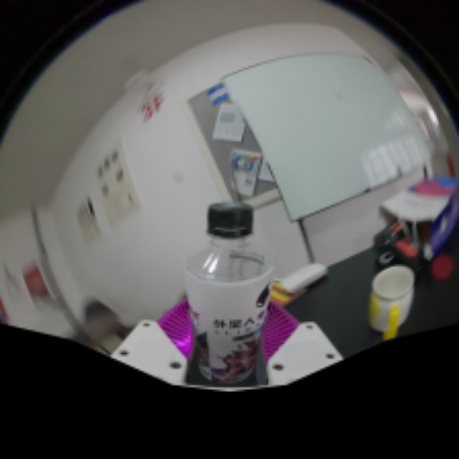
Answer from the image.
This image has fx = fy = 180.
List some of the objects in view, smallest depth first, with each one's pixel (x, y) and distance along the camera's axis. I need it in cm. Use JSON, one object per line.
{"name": "white eraser", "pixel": [310, 273], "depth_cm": 44.4}
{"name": "grey bulletin board", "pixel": [201, 107], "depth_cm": 112.4}
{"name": "white paper sheet", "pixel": [265, 171], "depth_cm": 114.1}

